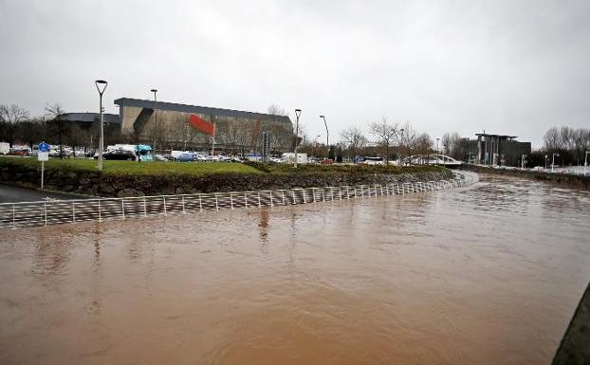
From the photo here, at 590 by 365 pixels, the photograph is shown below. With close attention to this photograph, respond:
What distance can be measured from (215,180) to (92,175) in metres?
8.09

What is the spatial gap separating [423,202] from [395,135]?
3206 centimetres

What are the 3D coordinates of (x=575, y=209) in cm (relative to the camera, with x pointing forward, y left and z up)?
(3052, -2280, -216)

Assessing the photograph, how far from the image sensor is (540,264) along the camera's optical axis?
523 inches

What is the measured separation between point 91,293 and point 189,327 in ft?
10.6

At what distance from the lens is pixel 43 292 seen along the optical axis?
918 cm

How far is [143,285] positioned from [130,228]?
6985 millimetres

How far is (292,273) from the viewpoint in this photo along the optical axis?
36.9 feet

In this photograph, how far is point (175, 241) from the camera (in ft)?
47.8

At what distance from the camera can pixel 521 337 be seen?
25.5ft

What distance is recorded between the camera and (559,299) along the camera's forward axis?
10008 millimetres

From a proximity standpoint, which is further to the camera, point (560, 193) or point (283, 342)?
point (560, 193)

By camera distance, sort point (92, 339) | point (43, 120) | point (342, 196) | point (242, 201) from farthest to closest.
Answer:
1. point (43, 120)
2. point (342, 196)
3. point (242, 201)
4. point (92, 339)

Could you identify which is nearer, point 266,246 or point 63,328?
point 63,328

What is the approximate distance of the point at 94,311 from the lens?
27.0 feet

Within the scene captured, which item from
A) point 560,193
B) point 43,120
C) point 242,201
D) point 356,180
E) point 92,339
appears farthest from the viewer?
point 43,120

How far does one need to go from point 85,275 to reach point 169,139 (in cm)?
7231

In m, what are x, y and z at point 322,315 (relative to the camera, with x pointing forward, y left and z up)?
(8.48, -0.63, -3.00)

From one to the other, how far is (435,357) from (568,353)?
3.39m

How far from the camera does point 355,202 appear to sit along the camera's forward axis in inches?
1079

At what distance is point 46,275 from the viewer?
1037cm

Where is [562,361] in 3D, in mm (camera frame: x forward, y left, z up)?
(3836, -2740, -1833)

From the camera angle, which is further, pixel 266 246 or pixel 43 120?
pixel 43 120
